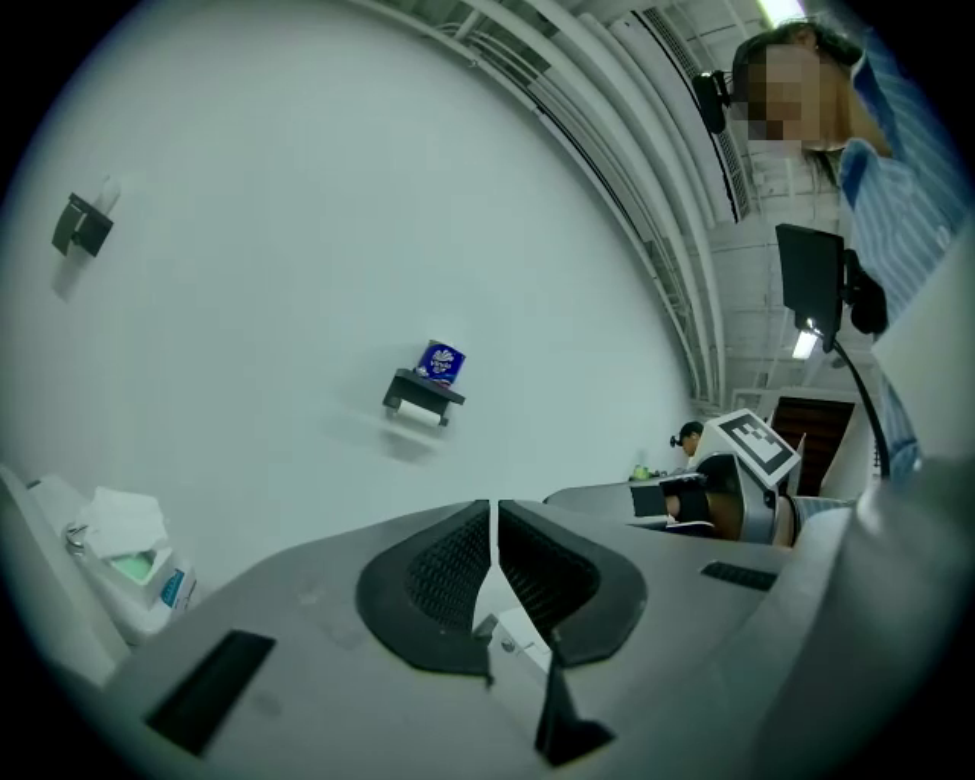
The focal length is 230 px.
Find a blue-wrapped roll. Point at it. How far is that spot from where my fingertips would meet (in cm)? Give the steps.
Where the fingertips would meet: at (506, 494), depth ≈ 11.0 cm
Blue-wrapped roll: at (442, 363), depth ≈ 53.6 cm
Ahead = object depth - fingertip depth = 53.6 - 11.0 = 42.6 cm
Right of the fingertips ≈ -12.3 cm
Down from the fingertips ≈ -11.4 cm
Straight-line distance = √(ahead² + right² + down²) = √(42.6² + (-12.3)² + (-11.4)²) = 45.8 cm
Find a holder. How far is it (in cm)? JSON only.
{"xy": [424, 398], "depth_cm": 61.4}
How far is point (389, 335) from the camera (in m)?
0.551
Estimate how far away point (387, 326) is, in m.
0.546
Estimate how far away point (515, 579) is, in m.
0.090
